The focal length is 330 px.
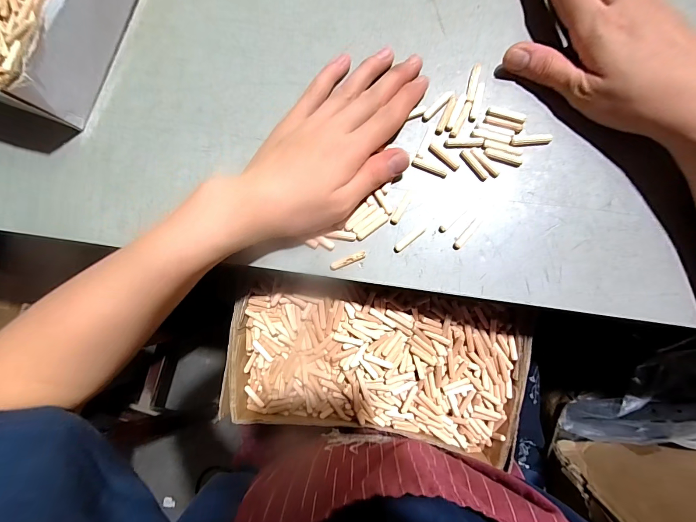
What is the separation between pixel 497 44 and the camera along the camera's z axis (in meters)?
0.270

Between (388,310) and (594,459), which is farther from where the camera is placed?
(594,459)

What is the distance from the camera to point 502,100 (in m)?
0.268

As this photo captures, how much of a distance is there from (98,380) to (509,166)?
1.131ft

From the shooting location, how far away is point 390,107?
0.255m

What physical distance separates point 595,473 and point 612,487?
33mm

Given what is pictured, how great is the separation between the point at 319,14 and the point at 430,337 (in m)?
0.309

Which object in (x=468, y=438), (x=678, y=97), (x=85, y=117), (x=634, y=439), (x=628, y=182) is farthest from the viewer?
(x=634, y=439)

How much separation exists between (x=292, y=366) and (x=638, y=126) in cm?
34.6

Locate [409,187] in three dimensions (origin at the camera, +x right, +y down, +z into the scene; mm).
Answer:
(50, -59, 268)

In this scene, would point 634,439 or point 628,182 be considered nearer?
point 628,182

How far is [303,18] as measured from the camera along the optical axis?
28.6 centimetres

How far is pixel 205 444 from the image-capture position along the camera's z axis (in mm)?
1079

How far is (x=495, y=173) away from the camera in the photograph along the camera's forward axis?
0.861 feet

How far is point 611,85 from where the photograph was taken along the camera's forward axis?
227mm

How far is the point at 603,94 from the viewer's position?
0.231 meters

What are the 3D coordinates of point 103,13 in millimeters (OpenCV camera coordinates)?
(-198, -201, 272)

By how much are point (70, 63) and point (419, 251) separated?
313 mm

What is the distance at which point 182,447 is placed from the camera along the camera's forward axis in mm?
1047

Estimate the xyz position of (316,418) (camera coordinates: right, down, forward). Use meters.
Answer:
(-0.033, 0.165, 0.351)

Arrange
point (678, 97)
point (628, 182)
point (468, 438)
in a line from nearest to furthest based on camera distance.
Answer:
point (678, 97) → point (628, 182) → point (468, 438)

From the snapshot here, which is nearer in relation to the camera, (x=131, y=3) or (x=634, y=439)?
(x=131, y=3)

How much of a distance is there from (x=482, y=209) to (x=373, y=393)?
202 millimetres
